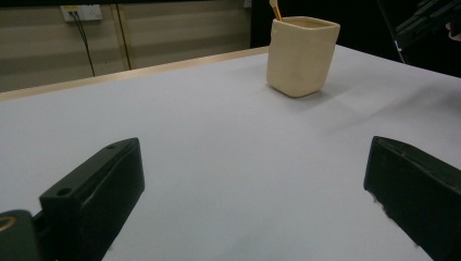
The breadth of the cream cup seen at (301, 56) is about ten centimetres.
